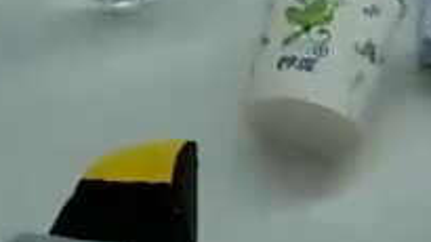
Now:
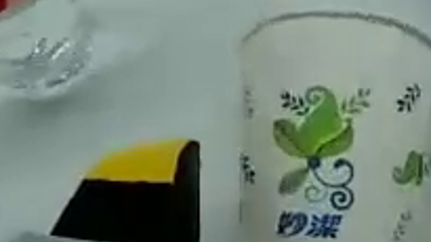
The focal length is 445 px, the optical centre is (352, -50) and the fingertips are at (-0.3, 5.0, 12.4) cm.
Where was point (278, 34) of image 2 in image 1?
out of view
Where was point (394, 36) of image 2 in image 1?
out of view
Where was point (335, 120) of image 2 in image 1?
[324, 9]
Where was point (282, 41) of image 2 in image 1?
out of view
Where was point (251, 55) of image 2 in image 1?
out of view
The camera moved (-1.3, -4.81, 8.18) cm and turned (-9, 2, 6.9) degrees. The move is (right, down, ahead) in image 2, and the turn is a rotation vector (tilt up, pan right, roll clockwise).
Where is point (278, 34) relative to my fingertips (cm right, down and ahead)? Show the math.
Same point in image 1: out of view, so can't triangulate
Estimated depth: about 13.3 cm
Right of the camera = (x - centre x) * depth / focal length = (278 - 352) * 13.3 / 445 = -2.2 cm
Down from the camera = (y - centre y) * depth / focal length = (34 - (-50)) * 13.3 / 445 = 2.5 cm
From the fingertips = (right, down, depth) - fingertips = (-2.2, 2.5, 13.3) - (-0.3, 5.0, 12.4) = (-1.9, -2.5, 0.9) cm
Between the fingers? no
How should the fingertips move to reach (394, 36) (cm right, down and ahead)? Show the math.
Same point in image 1: out of view, so can't triangulate
Estimated depth: about 13.3 cm
Right of the camera = (x - centre x) * depth / focal length = (394 - 352) * 13.3 / 445 = 1.3 cm
Down from the camera = (y - centre y) * depth / focal length = (36 - (-50)) * 13.3 / 445 = 2.6 cm
From the fingertips = (right, down, depth) - fingertips = (1.3, 2.6, 13.3) - (-0.3, 5.0, 12.4) = (1.6, -2.4, 0.9) cm
Between the fingers? no
